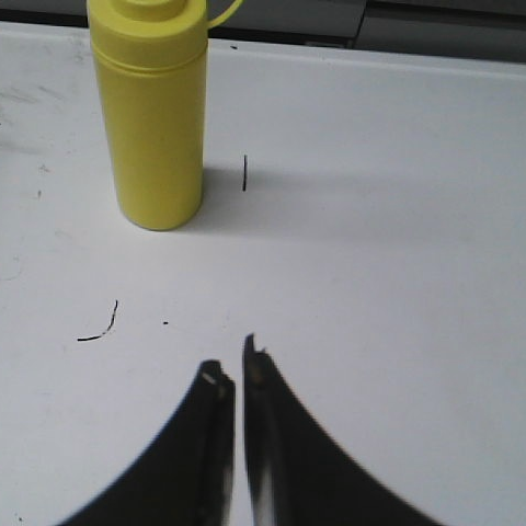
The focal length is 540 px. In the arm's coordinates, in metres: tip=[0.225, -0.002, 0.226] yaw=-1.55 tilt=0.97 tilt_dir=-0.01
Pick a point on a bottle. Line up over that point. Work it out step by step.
Bottle: pixel (148, 43)
Going straight down, the gripper lands: below the picture
Offset right in the picture ≈ -0.039 m
Offset up in the picture ≈ 0.194 m
Picture right, in the arm's axes = (cos(yaw), sin(yaw)) = (cos(-1.55), sin(-1.55)) = (0.021, -1.000)
Picture up, in the arm's axes = (-sin(yaw), cos(yaw)) = (1.000, 0.021)
Move = offset right × picture right + offset up × picture up = -0.039 × (0.021, -1.000) + 0.194 × (1.000, 0.021) = (0.193, 0.043) m
Target = tip + move = (0.225, -0.002) + (0.193, 0.043) = (0.418, 0.041) m
Length of the move = √(0.193² + 0.043²) = 0.198 m
Already lined up (within 0.02 m)? 0.198 ≥ 0.02, so no
